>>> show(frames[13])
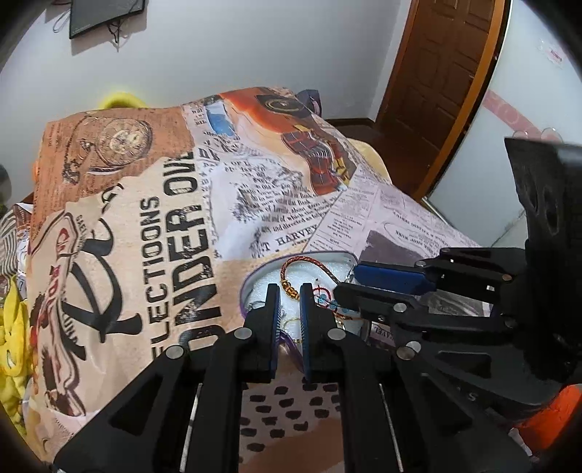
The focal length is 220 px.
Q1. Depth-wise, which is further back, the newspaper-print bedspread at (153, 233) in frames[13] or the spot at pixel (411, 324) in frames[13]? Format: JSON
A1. {"result": "newspaper-print bedspread at (153, 233) in frames[13]"}

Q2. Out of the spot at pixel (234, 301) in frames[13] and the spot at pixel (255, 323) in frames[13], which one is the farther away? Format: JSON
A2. {"result": "spot at pixel (234, 301) in frames[13]"}

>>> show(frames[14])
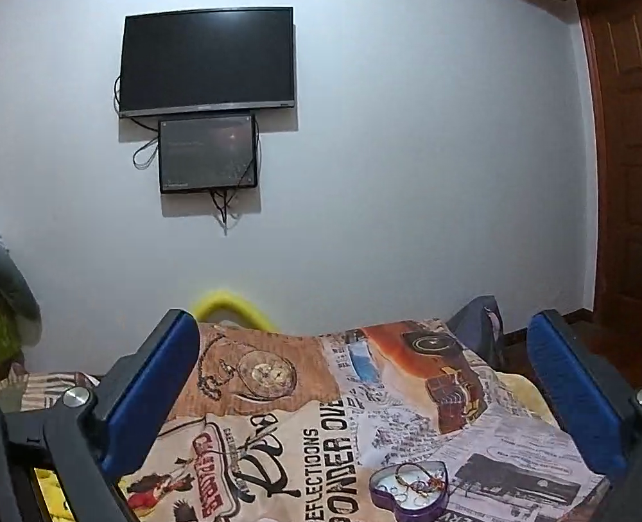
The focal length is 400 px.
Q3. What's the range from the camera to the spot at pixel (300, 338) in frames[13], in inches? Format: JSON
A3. {"result_in": 5.7}

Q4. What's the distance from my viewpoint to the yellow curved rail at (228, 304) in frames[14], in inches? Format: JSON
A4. {"result_in": 62.5}

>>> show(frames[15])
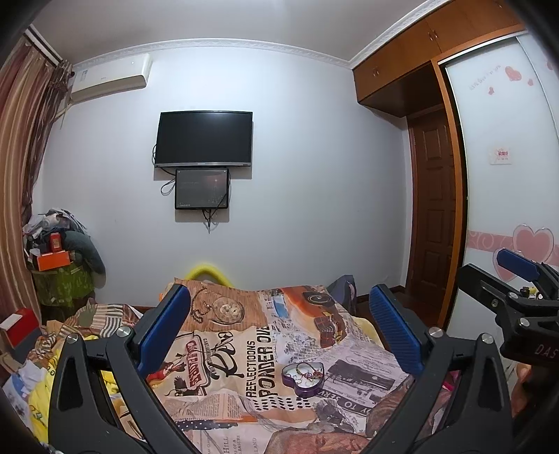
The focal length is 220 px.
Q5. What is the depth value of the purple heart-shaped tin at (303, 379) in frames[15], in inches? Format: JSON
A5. {"result_in": 15.3}

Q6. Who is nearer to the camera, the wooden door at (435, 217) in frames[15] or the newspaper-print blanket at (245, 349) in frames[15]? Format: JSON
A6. {"result": "newspaper-print blanket"}

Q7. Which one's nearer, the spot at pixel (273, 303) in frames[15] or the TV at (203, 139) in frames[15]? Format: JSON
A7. {"result": "spot at pixel (273, 303) in frames[15]"}

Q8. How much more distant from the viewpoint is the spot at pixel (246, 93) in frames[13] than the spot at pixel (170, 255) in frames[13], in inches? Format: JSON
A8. {"result_in": 13.9}

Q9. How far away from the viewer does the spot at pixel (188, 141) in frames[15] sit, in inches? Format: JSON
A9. {"result_in": 53.5}

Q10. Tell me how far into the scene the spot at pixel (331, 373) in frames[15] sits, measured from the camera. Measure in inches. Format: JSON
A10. {"result_in": 16.4}

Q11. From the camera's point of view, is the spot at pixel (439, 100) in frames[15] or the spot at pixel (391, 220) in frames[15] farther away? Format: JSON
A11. {"result": "spot at pixel (391, 220) in frames[15]"}

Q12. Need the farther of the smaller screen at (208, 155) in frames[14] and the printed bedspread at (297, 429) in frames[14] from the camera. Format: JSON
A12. {"result": "smaller screen"}

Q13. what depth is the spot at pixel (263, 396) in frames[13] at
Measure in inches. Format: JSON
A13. {"result_in": 5.1}

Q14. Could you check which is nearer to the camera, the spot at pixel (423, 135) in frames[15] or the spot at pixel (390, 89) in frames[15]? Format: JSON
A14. {"result": "spot at pixel (390, 89) in frames[15]"}

